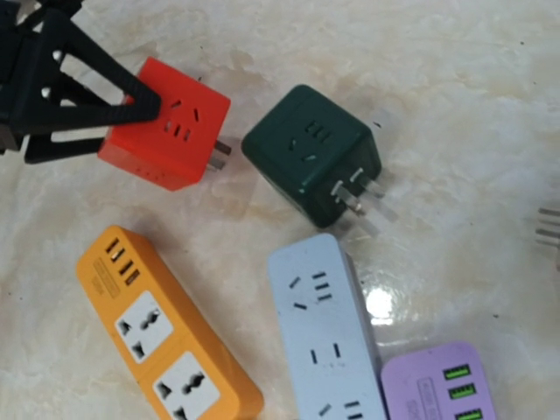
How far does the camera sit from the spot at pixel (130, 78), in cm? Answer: ~23.6 centimetres
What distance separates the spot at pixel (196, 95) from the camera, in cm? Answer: ~26.7 centimetres
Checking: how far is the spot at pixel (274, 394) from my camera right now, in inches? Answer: ~10.0 inches
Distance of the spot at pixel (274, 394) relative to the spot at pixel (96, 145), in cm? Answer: ~19.8 centimetres
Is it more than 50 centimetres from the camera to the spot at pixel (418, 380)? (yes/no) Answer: No
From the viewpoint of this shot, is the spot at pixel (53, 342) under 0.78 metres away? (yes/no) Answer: Yes
